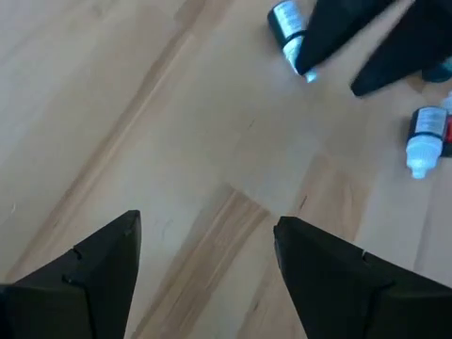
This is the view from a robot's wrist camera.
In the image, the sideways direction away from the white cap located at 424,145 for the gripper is left.
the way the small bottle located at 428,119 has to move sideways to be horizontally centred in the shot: left.
